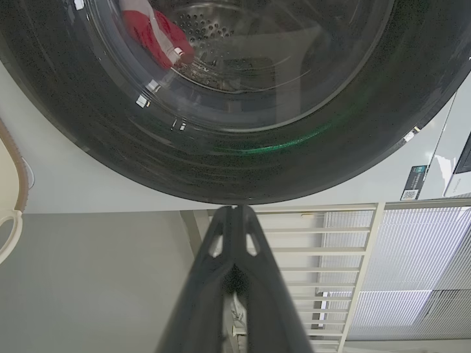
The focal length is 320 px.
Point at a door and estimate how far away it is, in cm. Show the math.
Position in the image: (78, 105)
Edges: (8, 70), (470, 70)
Size in the image = 470 - 8 = 462 px
Actual size ≈ 47.3 cm
Distance from the camera = focal length × actual size / size in the image = 320 × 47.3 / 462 = 32.8 cm
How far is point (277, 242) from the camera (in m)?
2.017
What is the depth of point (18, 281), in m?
0.613
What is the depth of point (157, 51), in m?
0.416
